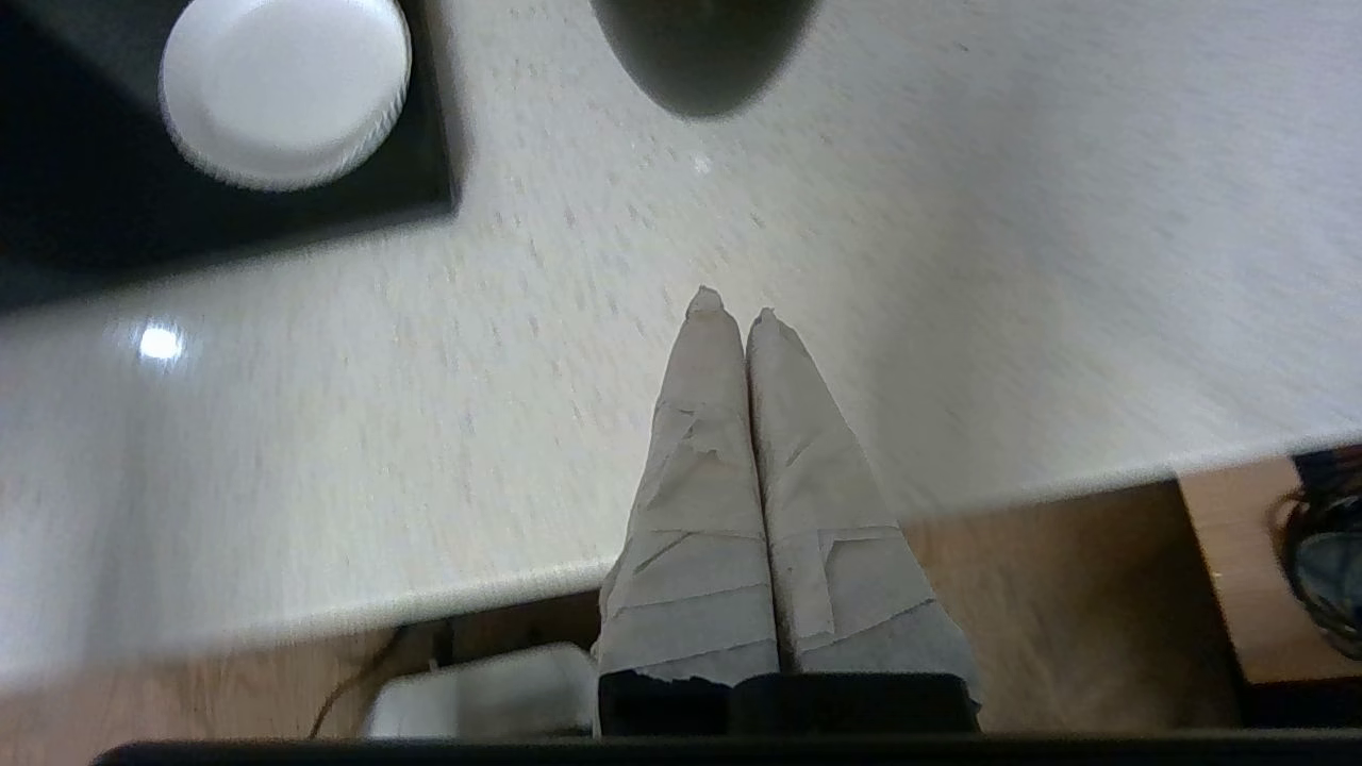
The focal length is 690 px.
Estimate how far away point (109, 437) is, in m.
0.272
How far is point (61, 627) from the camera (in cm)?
26.2
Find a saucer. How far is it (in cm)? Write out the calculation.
Position in the image: (284, 89)
Opposite edges: (159, 95), (405, 95)
Size in pixels = 405 - 159 = 246 px
Physical size ≈ 10.2 cm
Distance from the camera = focal length * physical size / size in pixels = 690 * 10.2 / 246 = 28.6 cm
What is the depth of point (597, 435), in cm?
26.9
